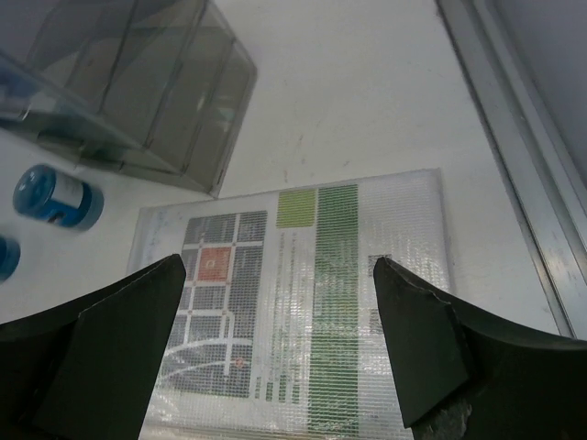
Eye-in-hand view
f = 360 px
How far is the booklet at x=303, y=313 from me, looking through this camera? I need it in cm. 31.7
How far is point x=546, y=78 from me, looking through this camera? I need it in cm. 31.2
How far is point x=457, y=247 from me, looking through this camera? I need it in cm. 28.9
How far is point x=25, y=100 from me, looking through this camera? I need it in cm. 26.3
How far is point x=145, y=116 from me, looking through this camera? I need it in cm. 29.4
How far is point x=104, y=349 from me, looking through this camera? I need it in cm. 8.9
